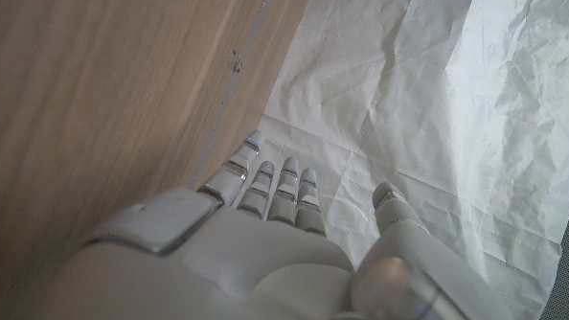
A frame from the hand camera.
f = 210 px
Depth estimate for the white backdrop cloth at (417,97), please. Roughly 479 mm.
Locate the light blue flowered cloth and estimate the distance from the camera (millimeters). Light blue flowered cloth not visible.
